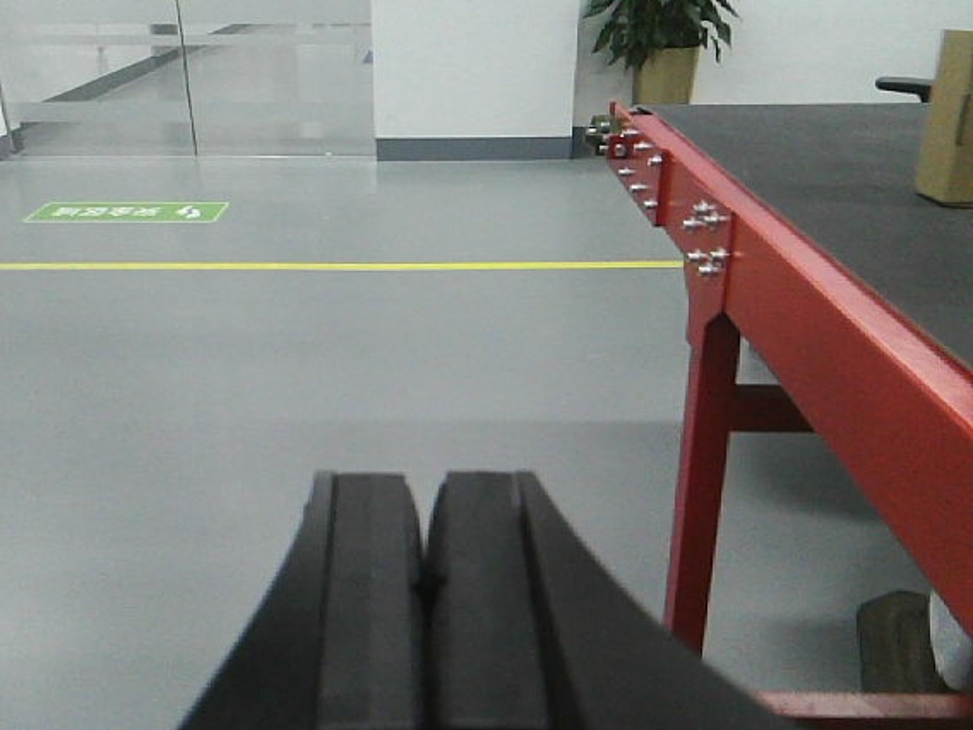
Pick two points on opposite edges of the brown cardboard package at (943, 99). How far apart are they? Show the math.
Physical size ≈ 16.7 cm
Opposite edges: (943, 35), (943, 204)
Size in the image = 204 - 35 = 169 px
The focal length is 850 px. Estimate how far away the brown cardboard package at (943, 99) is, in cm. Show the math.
Depth = focal length * physical size / size in the image = 850 * 16.7 / 169 = 84.0 cm
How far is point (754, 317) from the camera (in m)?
0.752
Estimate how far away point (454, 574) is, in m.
0.102
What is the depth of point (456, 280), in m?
2.658
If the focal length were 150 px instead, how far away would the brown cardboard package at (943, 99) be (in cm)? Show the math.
Depth = focal length * physical size / size in the image = 150 * 16.7 / 169 = 14.8 cm
